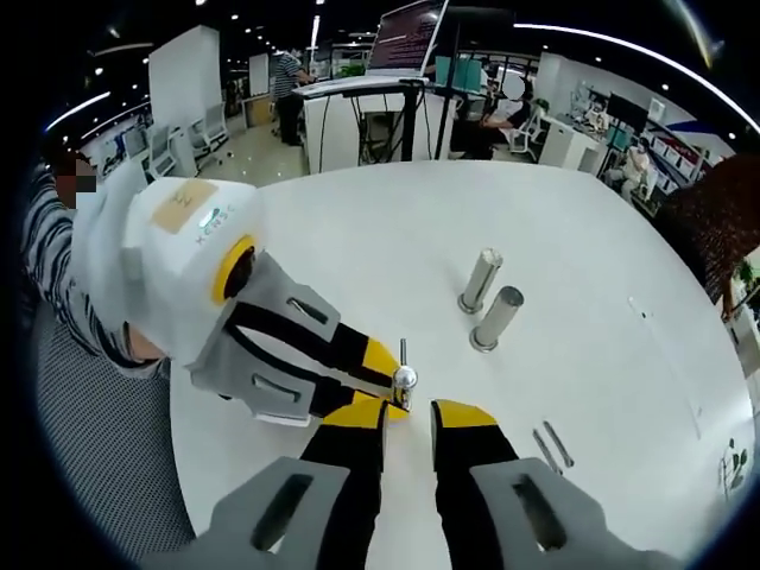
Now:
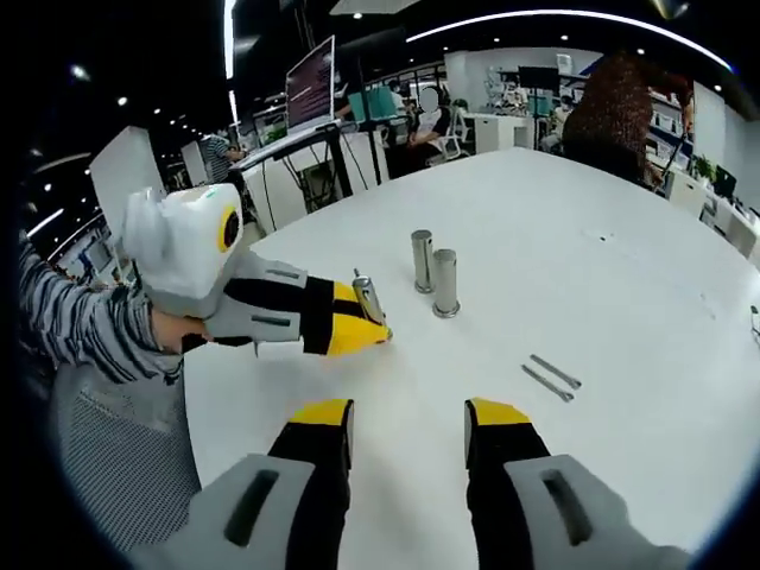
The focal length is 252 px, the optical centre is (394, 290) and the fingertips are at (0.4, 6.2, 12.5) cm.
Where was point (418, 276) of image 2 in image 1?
[467, 291]
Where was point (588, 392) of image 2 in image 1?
[576, 470]
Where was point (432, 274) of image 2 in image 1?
[486, 300]
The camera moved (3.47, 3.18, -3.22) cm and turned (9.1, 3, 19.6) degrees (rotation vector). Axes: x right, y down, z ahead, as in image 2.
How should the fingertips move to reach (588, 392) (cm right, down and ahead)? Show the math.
Same point in image 1: (576, 470)
Lens distortion: too large to triangulate
Depth by eye ~ 14.5 cm
Right of the camera ~ 15.6 cm
Down from the camera ~ 8.2 cm
Offset = (right, down, depth) - fingertips = (15.6, 8.2, 14.5) - (0.4, 6.2, 12.5) = (15.2, 2.0, 2.0) cm
Would the fingertips close on that exact spot? no
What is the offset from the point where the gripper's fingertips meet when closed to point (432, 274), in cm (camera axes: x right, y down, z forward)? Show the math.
Same point in image 1: (486, 300)
Lens distortion: small
Without the rotation = (486, 300) rotated by (-9.1, -3, -19.6) degrees = (477, 310)
Disparity in x = 477 - 432 = 45 px
Pixels from centre = 477 - 394 = 83 px
Depth = (focal length * move right - pixels from centre * move ahead) / disparity = (252 * 3.47 - 83 * (-3.22)) / 45 = (874.44 - (-267.26)) / 45 = 1141.7 / 45 = 25.4 cm
Right of the camera = (x - centre x) * depth / focal length = (432 - 394) * 25.4 / 252 = 3.8 cm
Down from the camera = (y - centre y) * depth / focal length = (274 - 290) * 25.4 / 252 = -1.6 cm
Offset = (right, down, depth) - fingertips = (3.8, -1.6, 25.4) - (0.4, 6.2, 12.5) = (3.4, -7.8, 12.9) cm
Would the fingertips close on that exact spot? no
